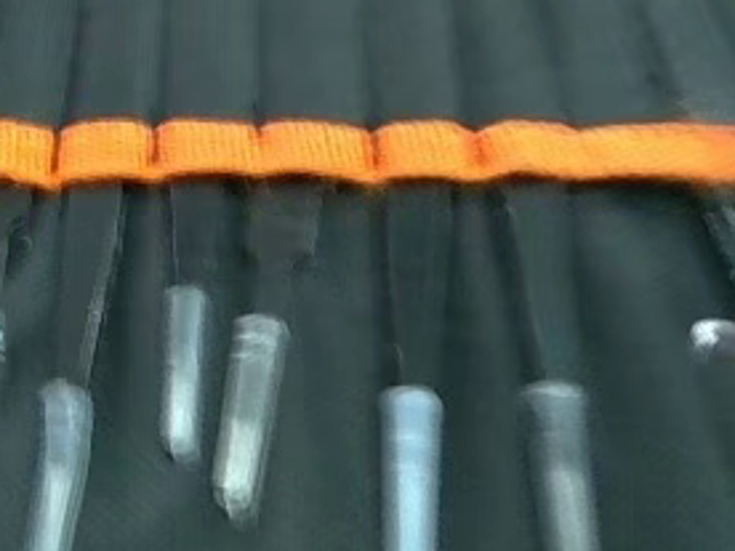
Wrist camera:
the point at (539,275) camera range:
6.0 inches
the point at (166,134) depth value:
6.1 inches
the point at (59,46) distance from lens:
6.4 inches
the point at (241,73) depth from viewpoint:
6.5 inches
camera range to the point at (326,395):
5.4 inches
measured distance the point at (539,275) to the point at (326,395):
1.4 inches
